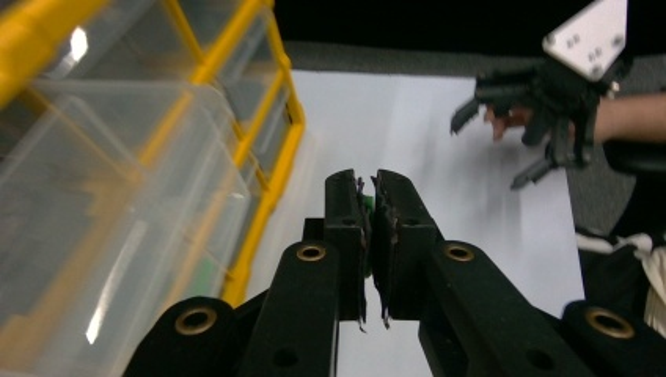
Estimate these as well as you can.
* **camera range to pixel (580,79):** 300 millimetres.
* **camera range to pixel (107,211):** 187 millimetres.
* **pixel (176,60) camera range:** 261 millimetres.
